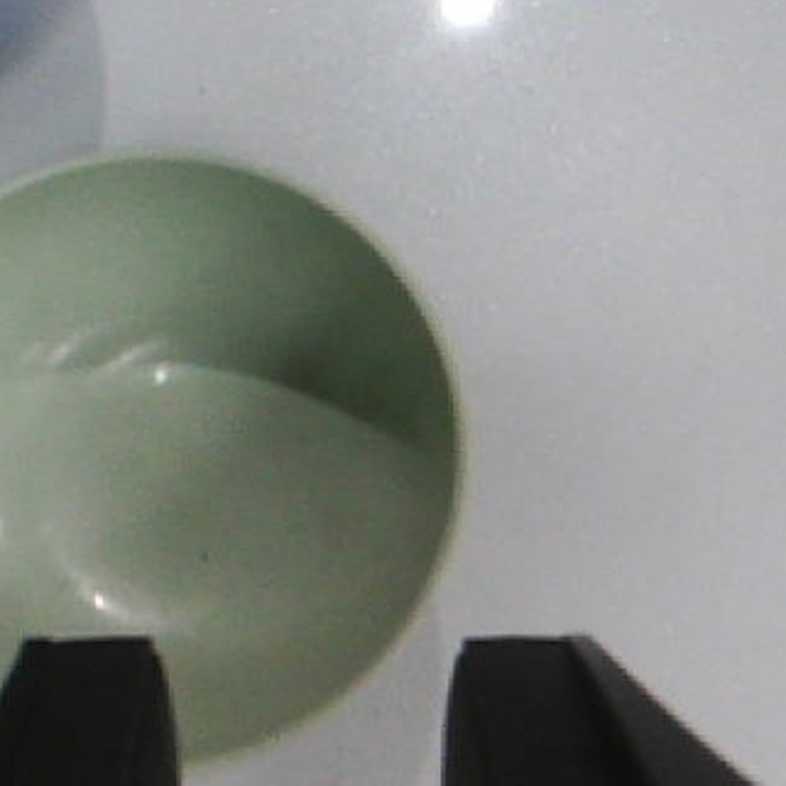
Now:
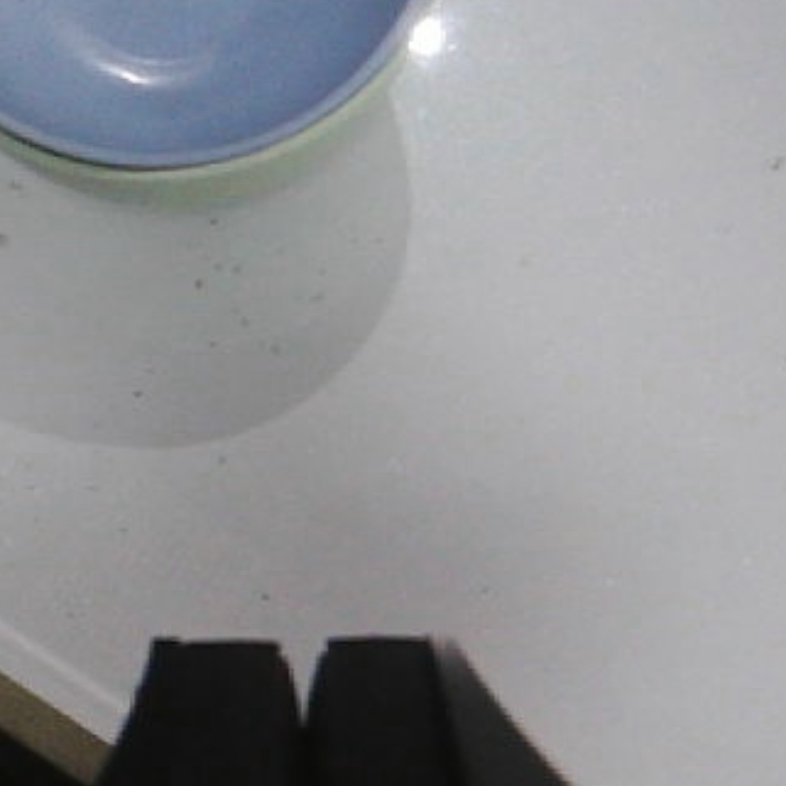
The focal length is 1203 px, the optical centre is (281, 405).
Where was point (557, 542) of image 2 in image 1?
out of view
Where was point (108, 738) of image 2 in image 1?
out of view
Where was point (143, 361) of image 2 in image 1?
out of view
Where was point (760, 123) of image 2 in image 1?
out of view
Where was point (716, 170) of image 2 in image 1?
[785, 613]
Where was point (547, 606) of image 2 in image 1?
out of view
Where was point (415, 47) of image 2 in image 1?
hidden
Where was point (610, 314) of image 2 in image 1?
out of view
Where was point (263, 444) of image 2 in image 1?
out of view
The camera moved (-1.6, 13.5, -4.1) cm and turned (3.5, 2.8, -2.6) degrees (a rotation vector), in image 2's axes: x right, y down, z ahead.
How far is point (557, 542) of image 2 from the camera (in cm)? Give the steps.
In image 1: out of view, so can't triangulate
Estimated depth: about 30.2 cm
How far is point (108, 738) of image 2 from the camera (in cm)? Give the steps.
In image 1: out of view, so can't triangulate
Estimated depth: about 29.4 cm
